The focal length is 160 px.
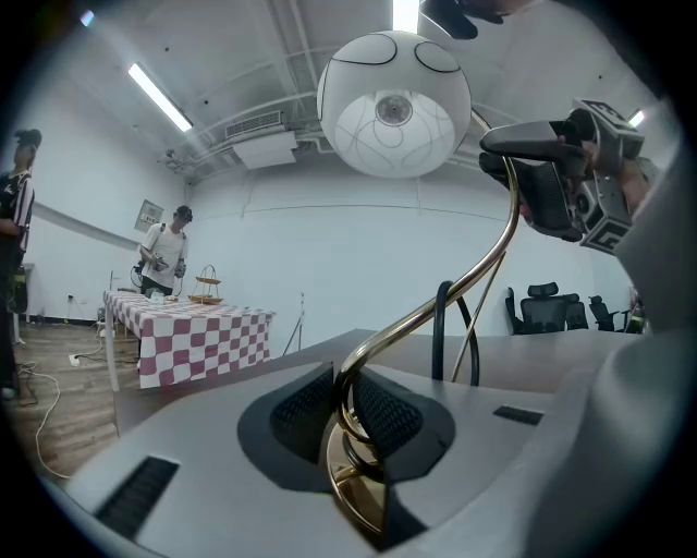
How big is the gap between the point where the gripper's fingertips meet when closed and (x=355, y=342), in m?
0.455

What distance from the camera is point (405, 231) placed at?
1.911m

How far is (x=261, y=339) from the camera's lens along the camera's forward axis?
1.073 m

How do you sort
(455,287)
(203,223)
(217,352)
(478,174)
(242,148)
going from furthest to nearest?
(203,223) > (478,174) > (242,148) > (217,352) > (455,287)

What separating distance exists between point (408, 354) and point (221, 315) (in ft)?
2.927

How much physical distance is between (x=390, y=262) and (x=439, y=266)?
601 mm

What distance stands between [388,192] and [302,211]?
118.2 cm

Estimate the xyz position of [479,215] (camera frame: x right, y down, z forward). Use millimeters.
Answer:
(1832, -874, 1848)

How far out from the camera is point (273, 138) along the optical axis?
1616 millimetres

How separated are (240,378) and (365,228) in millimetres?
1951

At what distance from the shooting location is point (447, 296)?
0.108 meters

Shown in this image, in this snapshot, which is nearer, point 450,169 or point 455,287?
point 455,287

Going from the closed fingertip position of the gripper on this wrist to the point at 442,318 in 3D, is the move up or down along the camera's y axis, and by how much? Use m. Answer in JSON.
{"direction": "up", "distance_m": 0.028}

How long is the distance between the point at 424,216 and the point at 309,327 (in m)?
1.974

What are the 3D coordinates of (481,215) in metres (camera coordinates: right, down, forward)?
(1.870, -0.877, 1.844)

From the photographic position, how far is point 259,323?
1059 mm

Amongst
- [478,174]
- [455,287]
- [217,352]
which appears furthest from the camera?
[478,174]

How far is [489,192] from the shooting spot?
1.883 m

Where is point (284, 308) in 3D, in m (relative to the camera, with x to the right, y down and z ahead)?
(-0.773, 0.381, 1.909)

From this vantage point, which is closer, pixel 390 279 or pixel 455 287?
pixel 455 287

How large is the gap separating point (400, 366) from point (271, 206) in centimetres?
251.7

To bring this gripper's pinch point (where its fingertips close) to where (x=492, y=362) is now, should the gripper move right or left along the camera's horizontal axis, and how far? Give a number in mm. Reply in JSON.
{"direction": "right", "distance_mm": 359}

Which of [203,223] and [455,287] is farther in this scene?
[203,223]

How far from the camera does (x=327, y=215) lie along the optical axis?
2.039 m

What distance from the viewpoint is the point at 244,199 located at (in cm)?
223.3

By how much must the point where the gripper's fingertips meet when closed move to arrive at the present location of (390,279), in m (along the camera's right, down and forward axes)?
(0.476, -0.034, 1.736)

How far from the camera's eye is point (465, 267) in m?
1.775
